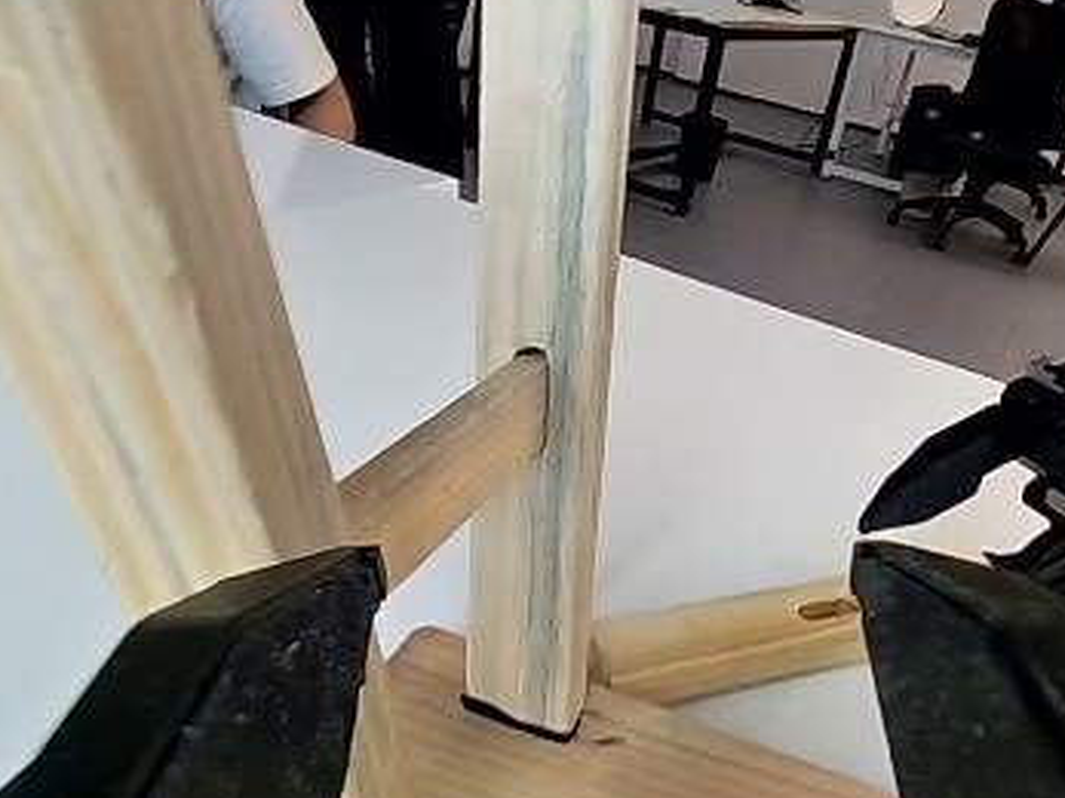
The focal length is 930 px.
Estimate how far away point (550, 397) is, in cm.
24.2
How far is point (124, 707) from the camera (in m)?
0.065
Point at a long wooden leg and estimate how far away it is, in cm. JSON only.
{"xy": [557, 19], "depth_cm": 20.3}
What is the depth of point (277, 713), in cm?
7.6
